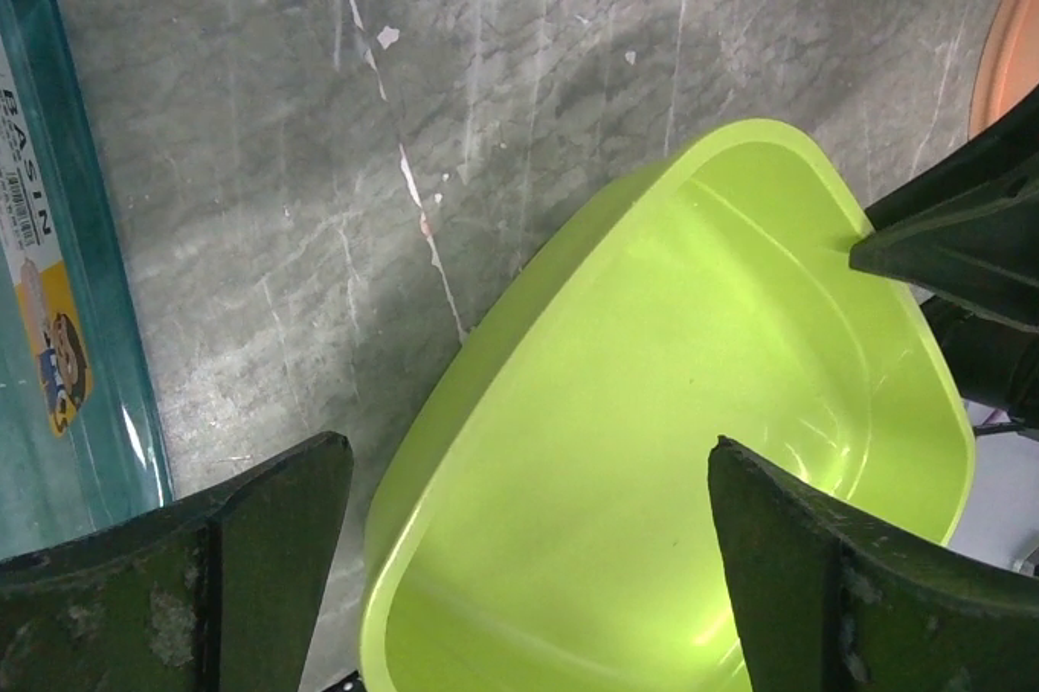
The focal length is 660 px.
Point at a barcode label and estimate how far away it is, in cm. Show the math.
Location: (23, 220)
Edges: (10, 172), (29, 248)
Size in pixels = sqrt((29 - 10)^2 + (248 - 172)^2) = 78 px
Actual size ≈ 1.9 cm
Depth = focal length * actual size / size in pixels = 660 * 1.9 / 78 = 16.1 cm
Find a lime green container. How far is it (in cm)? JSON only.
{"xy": [687, 326], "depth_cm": 35.8}
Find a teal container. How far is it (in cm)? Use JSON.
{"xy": [35, 448], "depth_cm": 21.8}
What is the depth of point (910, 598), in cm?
6.5
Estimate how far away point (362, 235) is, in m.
0.26
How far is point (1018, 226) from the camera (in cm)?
24.4
